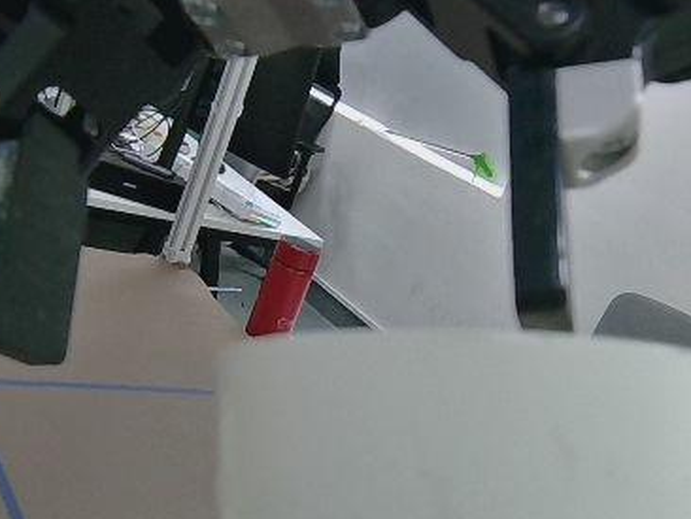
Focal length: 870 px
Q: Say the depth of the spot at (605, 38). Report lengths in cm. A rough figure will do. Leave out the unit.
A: 13
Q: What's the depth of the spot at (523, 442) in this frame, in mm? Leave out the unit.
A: 92
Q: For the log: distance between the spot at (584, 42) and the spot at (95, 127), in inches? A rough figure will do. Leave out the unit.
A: 4
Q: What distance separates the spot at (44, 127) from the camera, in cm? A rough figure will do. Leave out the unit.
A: 17
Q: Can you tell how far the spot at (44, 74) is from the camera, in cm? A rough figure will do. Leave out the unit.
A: 17
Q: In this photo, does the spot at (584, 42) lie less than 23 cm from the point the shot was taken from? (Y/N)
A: Y
